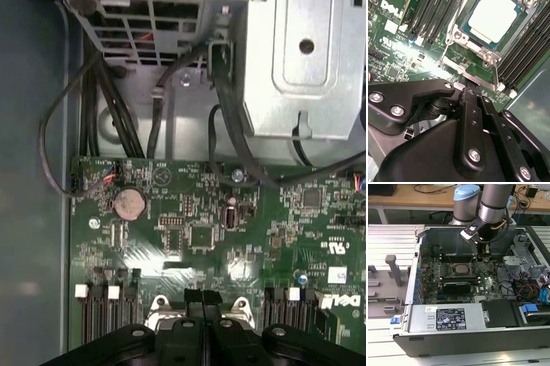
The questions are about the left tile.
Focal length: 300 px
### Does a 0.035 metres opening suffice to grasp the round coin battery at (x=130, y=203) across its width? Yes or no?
Yes.

